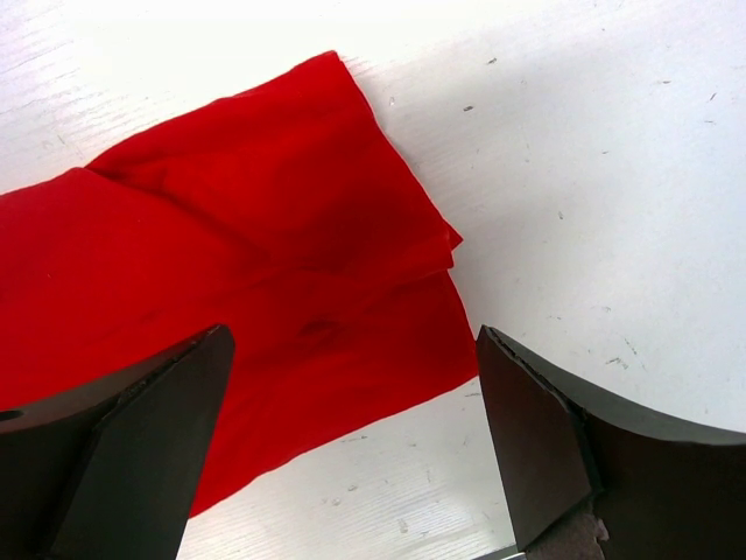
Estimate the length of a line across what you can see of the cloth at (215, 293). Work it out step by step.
Physical size ~ 19.3 cm
Edge pixels: (142, 132), (291, 457)
Size in the image = sqrt((291 - 142)**2 + (457 - 132)**2) = 358 px
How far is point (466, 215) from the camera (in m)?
0.228
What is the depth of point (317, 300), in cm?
23.6
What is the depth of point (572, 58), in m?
0.204
